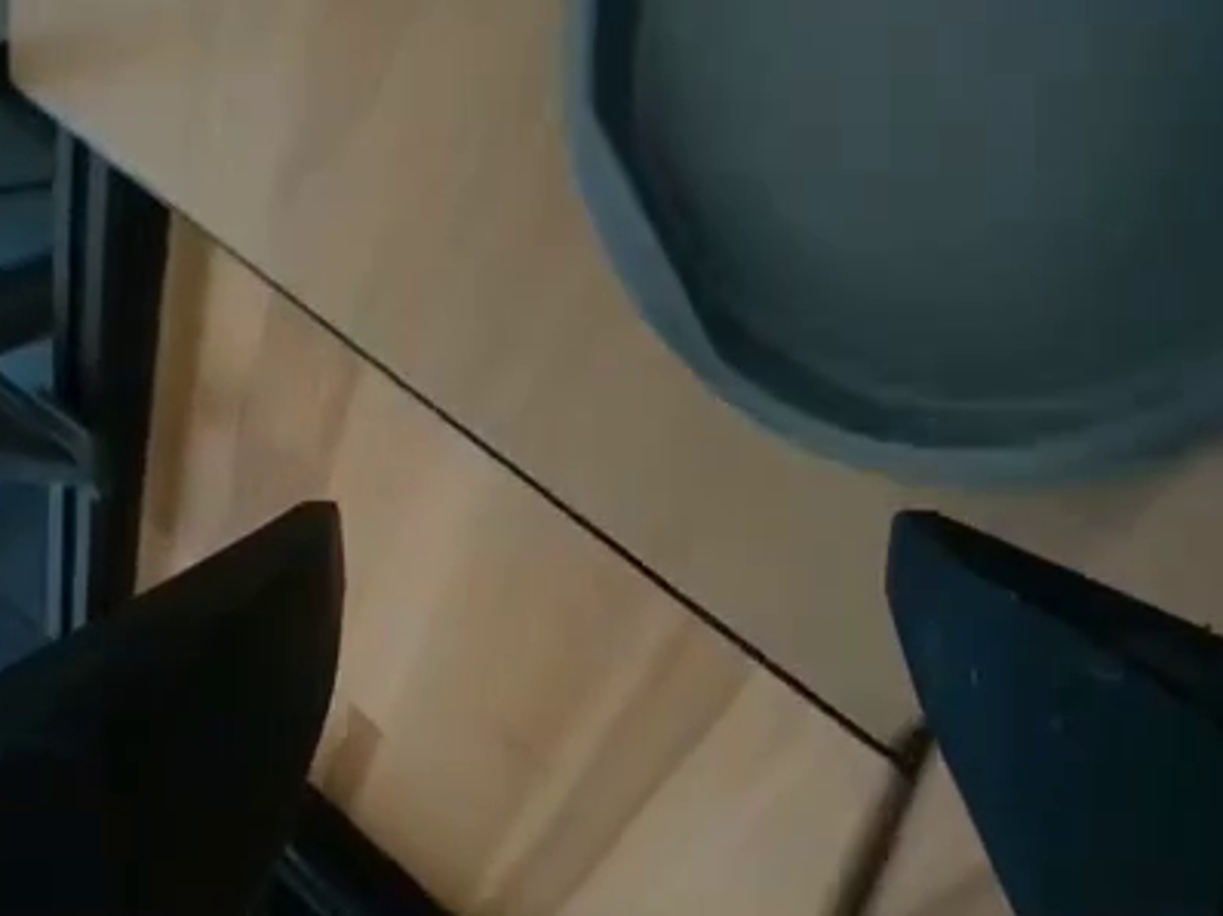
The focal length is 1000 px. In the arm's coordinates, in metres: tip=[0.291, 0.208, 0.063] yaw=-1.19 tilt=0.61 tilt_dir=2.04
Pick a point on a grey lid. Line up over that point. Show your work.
Grey lid: at (1040, 90)
Where the gripper would land: (863, 365)
Gap right in the picture ~ 0.022 m
Gap up in the picture ~ 0.046 m
Picture right, in the arm's axes = (cos(yaw), sin(yaw)) = (cos(-1.19), sin(-1.19)) = (0.372, -0.928)
Picture up, in the arm's axes = (-sin(yaw), cos(yaw)) = (0.928, 0.372)
Move = gap right * picture right + gap up * picture up = 0.022 * (0.372, -0.928) + 0.046 * (0.928, 0.372) = (0.051, -0.003) m
Target = tip + move = (0.291, 0.208) + (0.051, -0.003) = (0.342, 0.205) m
Length of the move = sqrt(0.051**2 + (-0.003)**2) = 0.051 m
Lined up before moving (within 0.02 m)? 0.051 >= 0.02, so no
